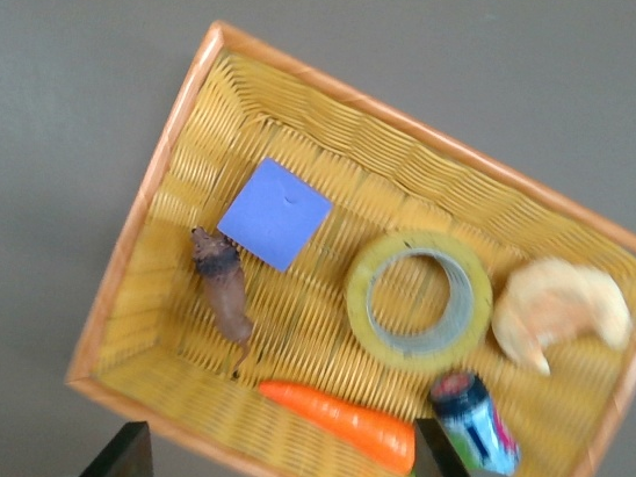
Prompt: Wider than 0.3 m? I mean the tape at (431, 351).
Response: No.

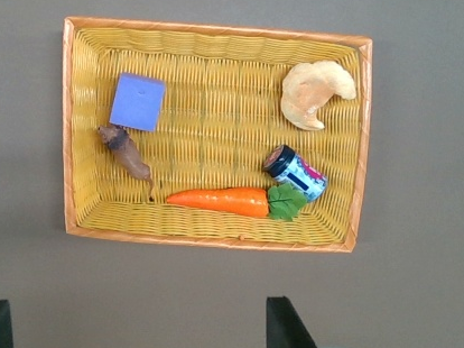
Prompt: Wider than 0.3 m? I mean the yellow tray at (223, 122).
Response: Yes.

